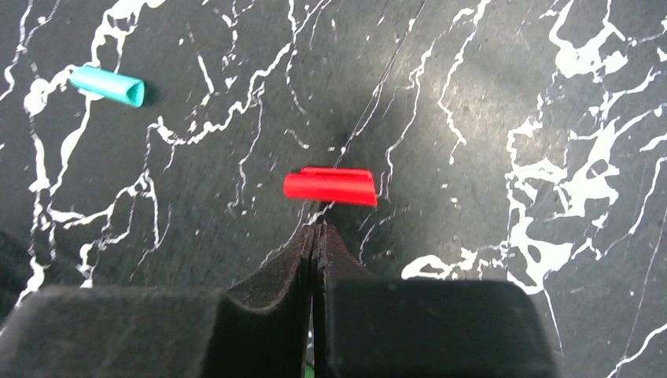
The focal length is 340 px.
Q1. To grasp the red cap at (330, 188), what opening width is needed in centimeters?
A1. 1.6 cm.

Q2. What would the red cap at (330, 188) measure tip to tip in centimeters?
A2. 4.1 cm.

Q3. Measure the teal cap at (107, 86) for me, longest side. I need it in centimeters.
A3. 3.3 cm.

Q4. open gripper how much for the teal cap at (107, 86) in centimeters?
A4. 1.2 cm.

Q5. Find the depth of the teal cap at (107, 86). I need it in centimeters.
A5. 15.8 cm.

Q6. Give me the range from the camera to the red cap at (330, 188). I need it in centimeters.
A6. 14.7 cm.

